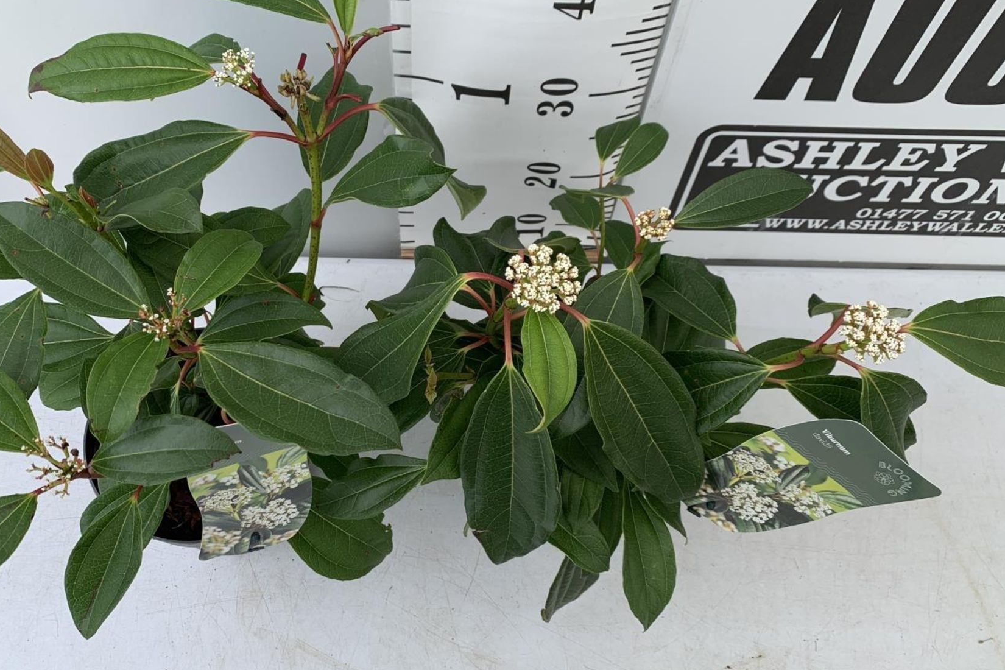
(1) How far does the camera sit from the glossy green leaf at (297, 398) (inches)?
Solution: Depth: 16.8 inches.
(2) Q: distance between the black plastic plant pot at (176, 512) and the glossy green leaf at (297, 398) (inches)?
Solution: About 8.0 inches, straight-line.
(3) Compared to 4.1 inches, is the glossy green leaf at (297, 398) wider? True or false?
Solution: false
